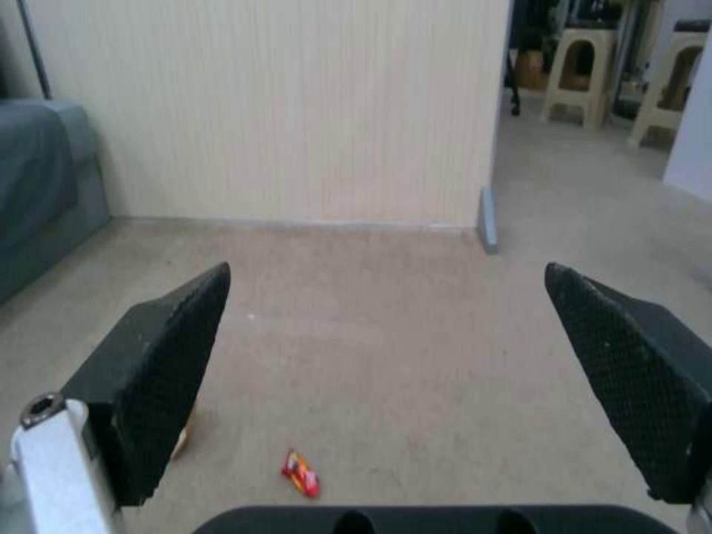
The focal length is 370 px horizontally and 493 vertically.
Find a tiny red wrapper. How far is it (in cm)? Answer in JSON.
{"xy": [300, 474], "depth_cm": 52.8}
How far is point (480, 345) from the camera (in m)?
0.748
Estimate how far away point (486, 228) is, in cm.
107.9
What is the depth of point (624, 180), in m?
1.563
